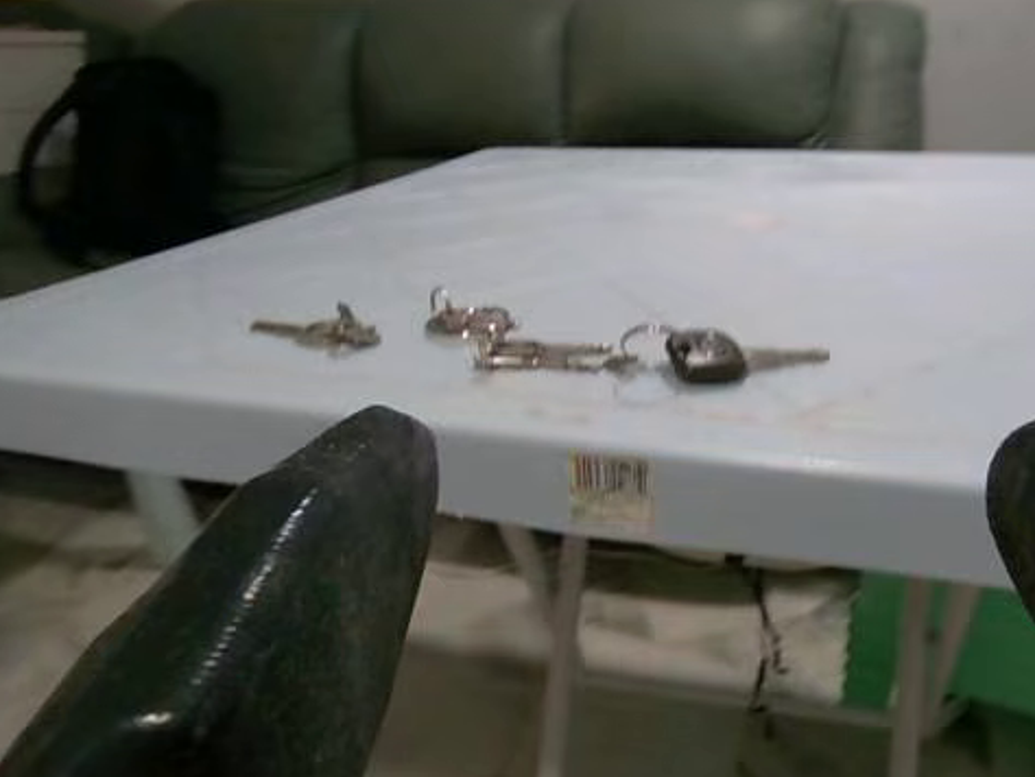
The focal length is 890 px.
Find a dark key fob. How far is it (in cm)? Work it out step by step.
Position in the image: (706, 356)
Edges: (669, 356), (745, 356)
Span in pixels = 745 − 669 = 76 px
Physical span ≈ 3.5 cm
Distance = focal length × physical span ÷ span in pixels = 890 × 3.5 ÷ 76 = 41.0 cm
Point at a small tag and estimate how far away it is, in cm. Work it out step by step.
Position in the image: (608, 487)
Edges: (570, 492), (649, 492)
Span in pixels = 649 − 570 = 79 px
Physical span ≈ 3.2 cm
Distance = focal length × physical span ÷ span in pixels = 890 × 3.2 ÷ 79 = 36.1 cm
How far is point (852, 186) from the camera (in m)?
0.842
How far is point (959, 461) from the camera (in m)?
0.331
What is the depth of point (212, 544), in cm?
6.9
